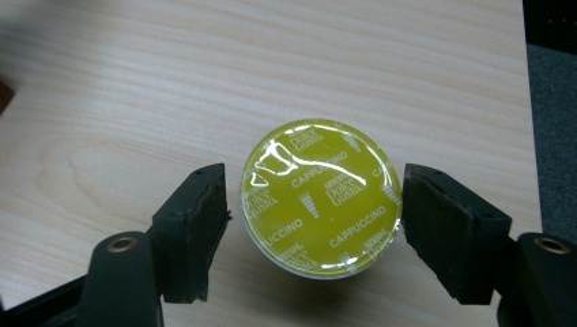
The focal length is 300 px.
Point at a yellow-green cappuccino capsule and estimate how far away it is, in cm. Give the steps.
Pixel: (321, 205)
Opposite edges: (321, 120), (321, 278)
Apparent size = 278 - 120 = 158 px
Actual size ≈ 4.8 cm
Depth = focal length · actual size / apparent size = 300 · 4.8 / 158 = 9.1 cm
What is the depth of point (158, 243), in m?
0.07
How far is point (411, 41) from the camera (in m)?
0.17
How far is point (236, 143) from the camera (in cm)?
14.0
